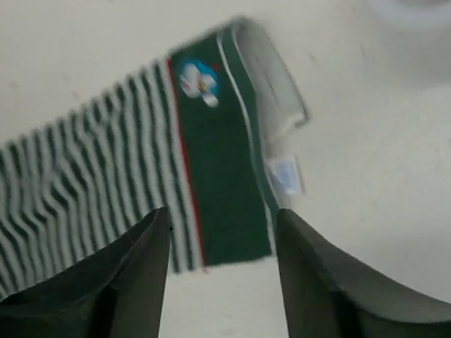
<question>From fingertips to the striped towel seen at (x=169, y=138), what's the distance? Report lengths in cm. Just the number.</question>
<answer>29.1</answer>
